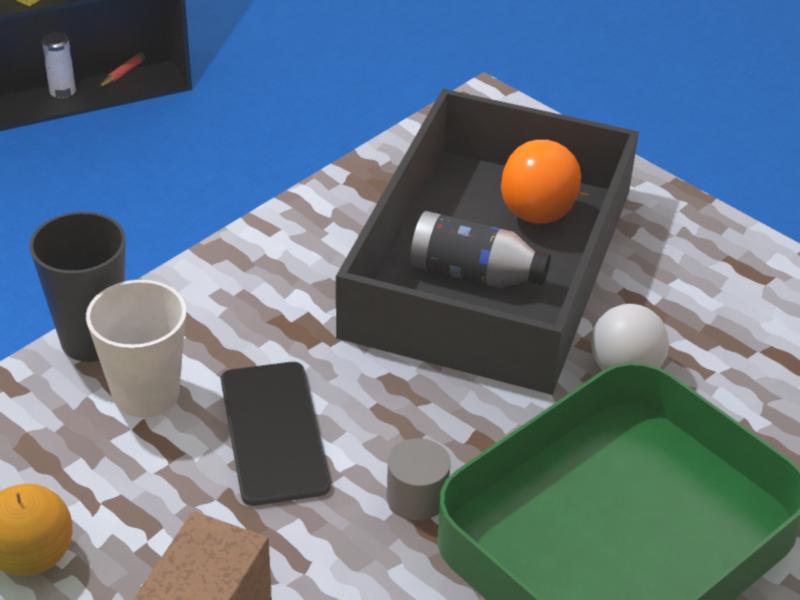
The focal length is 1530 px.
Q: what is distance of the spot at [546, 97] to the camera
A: 10.7ft
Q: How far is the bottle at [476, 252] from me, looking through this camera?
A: 4.6ft
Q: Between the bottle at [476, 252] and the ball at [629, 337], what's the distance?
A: 0.6ft
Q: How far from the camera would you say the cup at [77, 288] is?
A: 4.2ft
